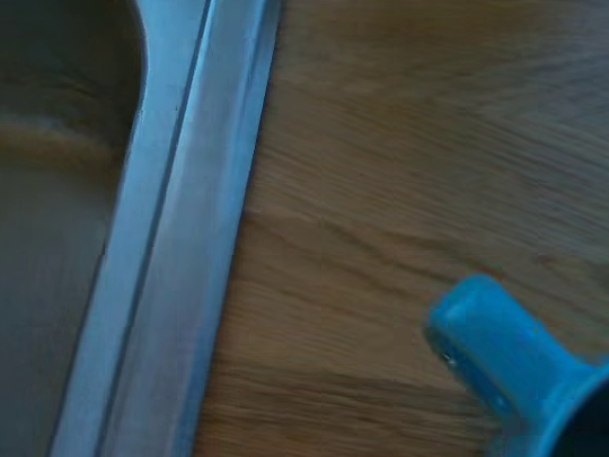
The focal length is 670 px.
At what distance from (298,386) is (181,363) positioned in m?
0.04

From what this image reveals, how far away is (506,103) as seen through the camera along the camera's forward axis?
24.9 cm

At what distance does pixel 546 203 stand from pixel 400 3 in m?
0.09

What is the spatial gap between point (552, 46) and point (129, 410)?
0.645 ft

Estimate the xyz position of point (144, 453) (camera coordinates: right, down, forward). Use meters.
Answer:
(-0.048, 0.068, 0.206)

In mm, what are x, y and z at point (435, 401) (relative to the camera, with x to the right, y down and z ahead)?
(44, 58, 223)

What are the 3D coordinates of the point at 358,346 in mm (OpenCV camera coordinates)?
(18, 40, 228)

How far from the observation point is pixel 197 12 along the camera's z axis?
0.25 meters

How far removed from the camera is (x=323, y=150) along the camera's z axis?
24.5 centimetres

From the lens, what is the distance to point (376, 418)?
8.75 inches

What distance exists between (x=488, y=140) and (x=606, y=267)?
61 mm

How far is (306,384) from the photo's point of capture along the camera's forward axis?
22.5 centimetres

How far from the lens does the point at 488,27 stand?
10.06 inches

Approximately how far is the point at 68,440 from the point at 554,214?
177mm

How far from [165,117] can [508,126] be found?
0.12 metres

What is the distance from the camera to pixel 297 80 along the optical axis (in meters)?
0.25

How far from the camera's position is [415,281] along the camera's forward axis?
0.23 meters

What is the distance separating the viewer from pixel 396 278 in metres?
0.23
